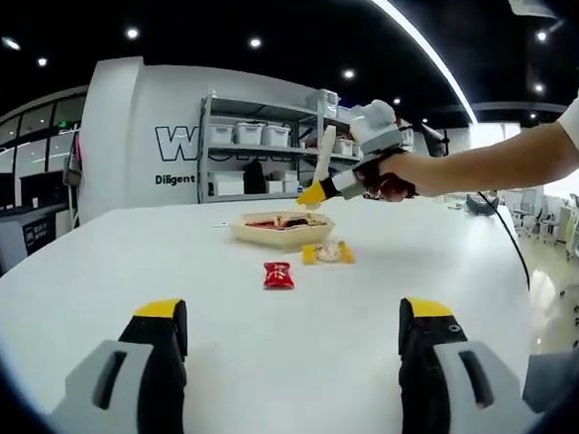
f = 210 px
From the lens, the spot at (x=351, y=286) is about 213 mm away.
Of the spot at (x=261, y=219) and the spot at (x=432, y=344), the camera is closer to the spot at (x=432, y=344).
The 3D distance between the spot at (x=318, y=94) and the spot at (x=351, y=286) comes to 3108 mm.
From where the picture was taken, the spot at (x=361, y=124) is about 278 mm away.
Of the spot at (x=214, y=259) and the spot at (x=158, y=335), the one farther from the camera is the spot at (x=214, y=259).
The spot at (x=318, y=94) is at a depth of 2671 mm.
